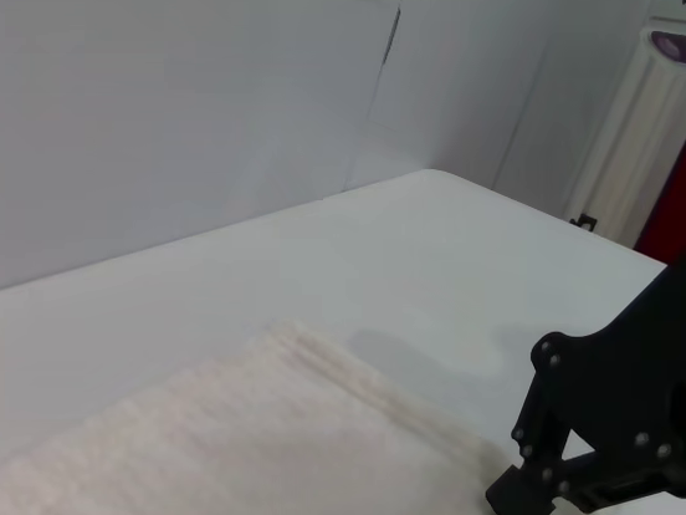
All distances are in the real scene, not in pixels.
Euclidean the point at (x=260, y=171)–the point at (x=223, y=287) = 11.6 cm
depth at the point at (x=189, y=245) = 49.3 cm
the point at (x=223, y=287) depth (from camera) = 45.3 cm
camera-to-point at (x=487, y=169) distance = 93.9 cm
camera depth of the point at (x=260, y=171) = 53.5 cm
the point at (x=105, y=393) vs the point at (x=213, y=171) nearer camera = the point at (x=105, y=393)
